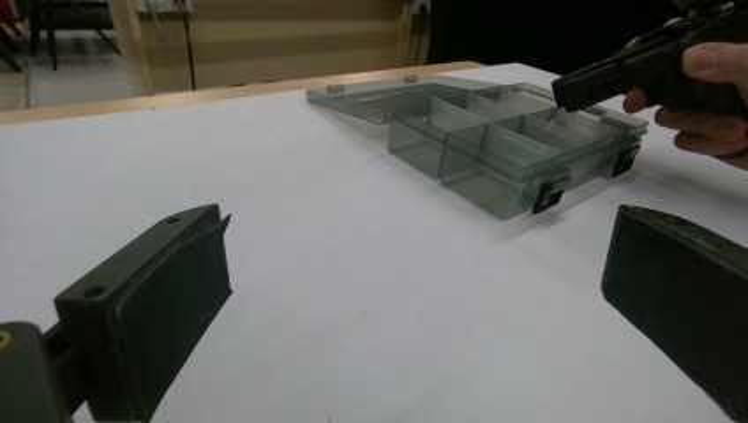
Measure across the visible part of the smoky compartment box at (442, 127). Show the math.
Real size: about 29.7 cm
Endpoints: (321, 88), (596, 177)
Size in the image = sqrt((596 - 321)^2 + (177 - 88)^2) = 289 px
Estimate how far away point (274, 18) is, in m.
1.514
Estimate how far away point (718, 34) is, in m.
0.271
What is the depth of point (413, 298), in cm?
19.6
